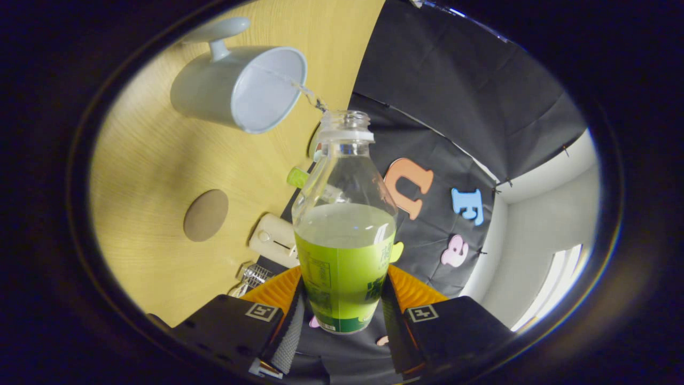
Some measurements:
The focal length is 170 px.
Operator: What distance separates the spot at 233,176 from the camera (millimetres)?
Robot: 268 mm.
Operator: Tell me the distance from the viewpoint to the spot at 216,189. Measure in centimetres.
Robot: 23.0 cm.
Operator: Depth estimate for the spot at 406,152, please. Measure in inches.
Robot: 34.6 in.
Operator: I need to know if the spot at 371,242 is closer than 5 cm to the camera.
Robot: No.
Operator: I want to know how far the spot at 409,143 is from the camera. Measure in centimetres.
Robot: 88.4 cm.
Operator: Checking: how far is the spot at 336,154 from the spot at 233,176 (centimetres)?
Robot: 27.0 cm.
